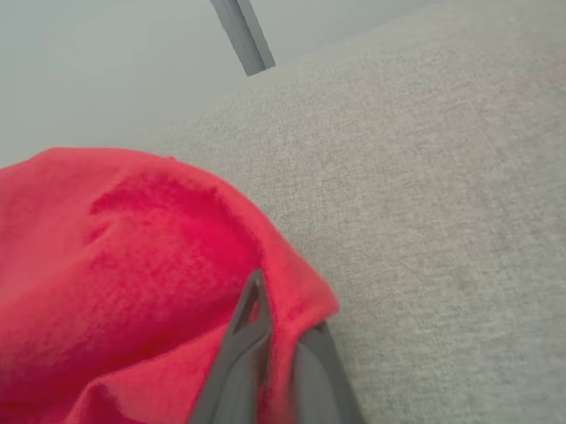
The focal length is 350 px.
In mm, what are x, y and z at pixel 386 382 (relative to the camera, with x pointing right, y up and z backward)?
(31, -51, -102)

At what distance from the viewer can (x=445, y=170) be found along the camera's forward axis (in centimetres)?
15.1

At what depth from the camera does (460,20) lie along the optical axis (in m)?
0.247

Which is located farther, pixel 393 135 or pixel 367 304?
pixel 393 135

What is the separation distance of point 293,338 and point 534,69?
0.183 meters

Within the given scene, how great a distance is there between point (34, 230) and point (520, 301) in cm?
18.6

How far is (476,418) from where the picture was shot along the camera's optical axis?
89mm

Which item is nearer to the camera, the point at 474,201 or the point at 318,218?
the point at 474,201

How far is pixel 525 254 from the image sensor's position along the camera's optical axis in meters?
0.113

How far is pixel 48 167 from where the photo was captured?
155 mm

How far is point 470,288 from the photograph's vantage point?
112 mm

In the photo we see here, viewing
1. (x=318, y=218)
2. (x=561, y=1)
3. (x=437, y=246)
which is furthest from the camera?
(x=561, y=1)

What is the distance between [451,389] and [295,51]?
0.609 metres

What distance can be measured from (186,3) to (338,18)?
9.53 inches

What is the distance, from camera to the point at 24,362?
10.0 cm

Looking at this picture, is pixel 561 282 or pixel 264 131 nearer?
pixel 561 282

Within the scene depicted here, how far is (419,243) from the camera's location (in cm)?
13.0

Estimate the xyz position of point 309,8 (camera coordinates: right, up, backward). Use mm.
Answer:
(40, 312, -574)

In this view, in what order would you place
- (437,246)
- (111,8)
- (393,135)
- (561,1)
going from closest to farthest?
(437,246) < (393,135) < (561,1) < (111,8)

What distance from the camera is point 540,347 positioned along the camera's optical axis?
9.4cm

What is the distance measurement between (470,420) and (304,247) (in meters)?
0.083

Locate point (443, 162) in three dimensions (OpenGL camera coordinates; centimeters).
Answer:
(6.7, 2.1, -15.4)
